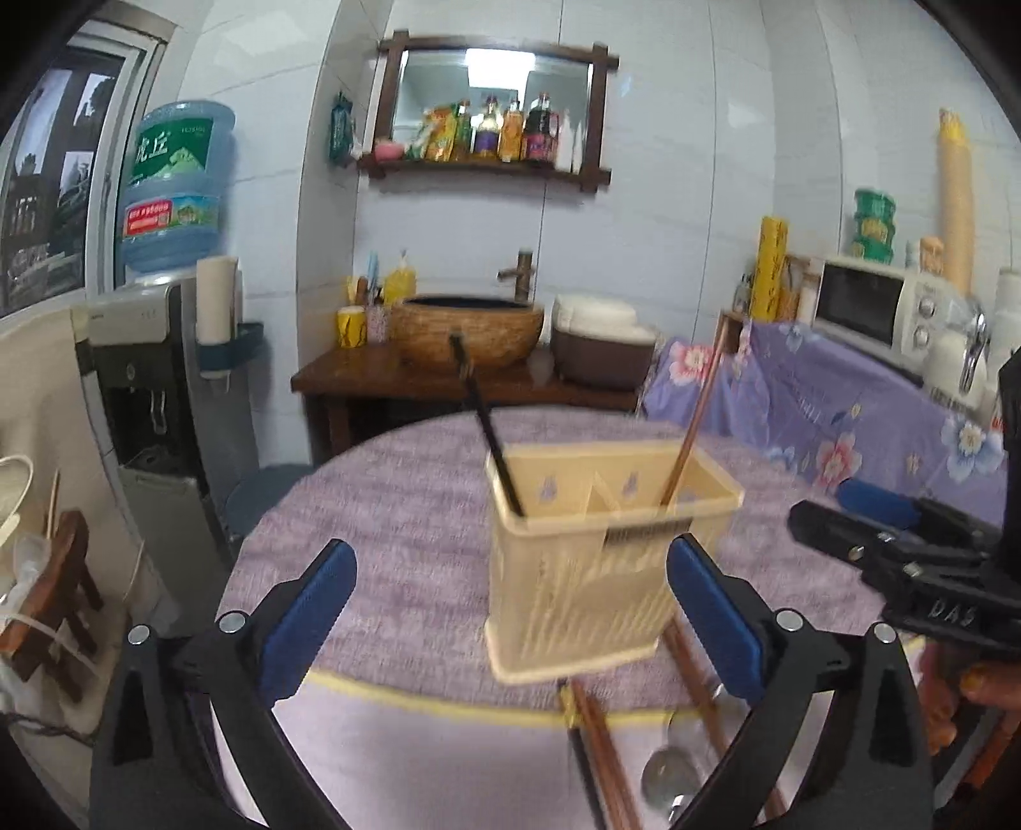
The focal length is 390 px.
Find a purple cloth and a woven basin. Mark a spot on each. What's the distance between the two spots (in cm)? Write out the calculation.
Purple cloth: pixel (820, 407), depth ≈ 75.6 cm
Woven basin: pixel (501, 329), depth ≈ 82.3 cm
Offset across the image ≈ 81.0 cm
Depth offset = 82.3 − 75.6 = 6.7 cm
Straight-line distance = √(offset across the image² + depth offset²) = √(81.0² + 6.7²) = 81.3 cm
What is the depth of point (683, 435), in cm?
63.7
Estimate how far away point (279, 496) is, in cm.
78.0
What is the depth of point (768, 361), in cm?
97.7
